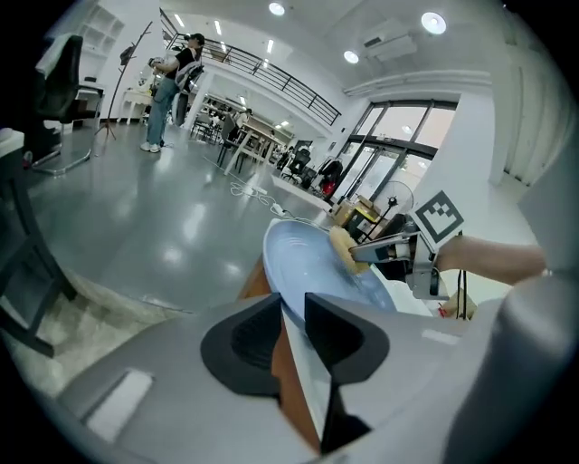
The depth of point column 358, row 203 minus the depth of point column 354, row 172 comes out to -0.95 metres.
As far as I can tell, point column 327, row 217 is 2.78 metres from the camera.
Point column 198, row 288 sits 0.54 metres from the camera.
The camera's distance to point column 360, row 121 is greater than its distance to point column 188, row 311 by 3.51 metres.
